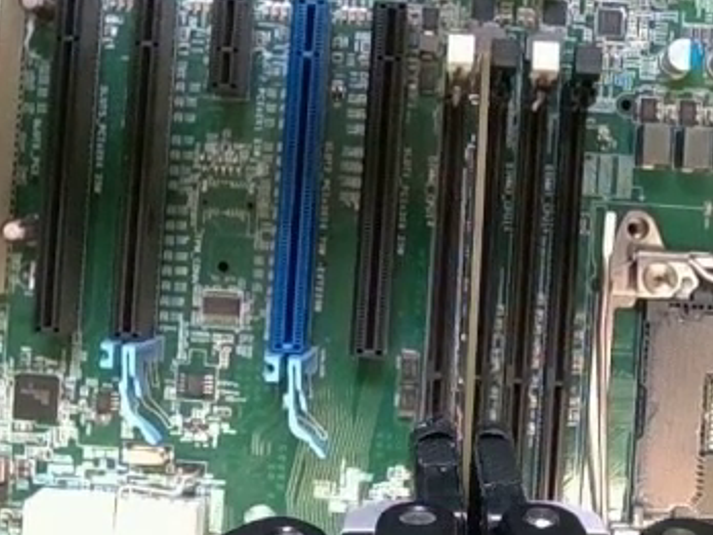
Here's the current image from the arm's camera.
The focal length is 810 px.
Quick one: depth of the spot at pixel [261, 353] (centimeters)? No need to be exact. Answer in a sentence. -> From where the picture was taken, the spot at pixel [261, 353] is about 21 cm away.
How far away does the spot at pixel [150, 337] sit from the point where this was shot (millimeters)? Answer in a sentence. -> The spot at pixel [150, 337] has a depth from the camera of 213 mm.
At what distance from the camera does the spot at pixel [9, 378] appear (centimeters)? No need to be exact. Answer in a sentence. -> From the viewpoint of this photo, the spot at pixel [9, 378] is 22 cm away.
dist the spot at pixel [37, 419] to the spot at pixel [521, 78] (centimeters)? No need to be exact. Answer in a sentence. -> The spot at pixel [521, 78] lies at a distance from the spot at pixel [37, 419] of about 15 cm.
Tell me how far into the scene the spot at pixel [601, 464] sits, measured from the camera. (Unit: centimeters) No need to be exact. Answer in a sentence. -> Looking through the camera, the spot at pixel [601, 464] is about 21 cm away.
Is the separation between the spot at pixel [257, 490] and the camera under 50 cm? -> yes
